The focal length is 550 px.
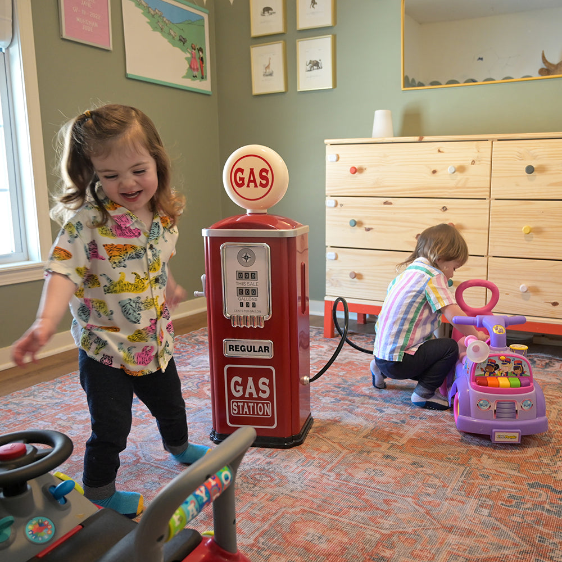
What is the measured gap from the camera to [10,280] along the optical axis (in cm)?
256

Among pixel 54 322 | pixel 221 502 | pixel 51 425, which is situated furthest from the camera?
pixel 51 425

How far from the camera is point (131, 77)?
306 centimetres

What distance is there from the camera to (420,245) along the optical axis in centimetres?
205

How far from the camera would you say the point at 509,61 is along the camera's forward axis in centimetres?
281

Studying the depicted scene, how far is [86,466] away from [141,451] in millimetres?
374

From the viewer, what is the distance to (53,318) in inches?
44.8

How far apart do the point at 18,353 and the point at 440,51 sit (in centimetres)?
272

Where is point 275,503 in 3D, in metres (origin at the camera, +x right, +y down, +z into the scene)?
(-0.01, 0.56, 1.40)

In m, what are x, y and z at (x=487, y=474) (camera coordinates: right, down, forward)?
(0.57, 0.54, 1.53)

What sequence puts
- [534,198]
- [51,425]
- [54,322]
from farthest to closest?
[534,198]
[51,425]
[54,322]

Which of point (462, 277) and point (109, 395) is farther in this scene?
point (462, 277)

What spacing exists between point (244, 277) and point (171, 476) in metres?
0.60

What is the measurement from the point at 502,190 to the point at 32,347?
6.80 feet

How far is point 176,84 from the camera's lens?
336 centimetres

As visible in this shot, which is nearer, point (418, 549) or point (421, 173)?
point (418, 549)

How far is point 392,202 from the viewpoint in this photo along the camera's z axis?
105 inches

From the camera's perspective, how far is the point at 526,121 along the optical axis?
2.82 metres

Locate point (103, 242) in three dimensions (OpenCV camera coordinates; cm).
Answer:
(-42, -9, 129)

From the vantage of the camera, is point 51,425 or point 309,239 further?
point 309,239

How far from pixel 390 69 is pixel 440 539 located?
2589 millimetres

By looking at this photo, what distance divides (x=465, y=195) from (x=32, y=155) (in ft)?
6.62

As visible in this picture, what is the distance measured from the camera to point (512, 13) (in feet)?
9.11
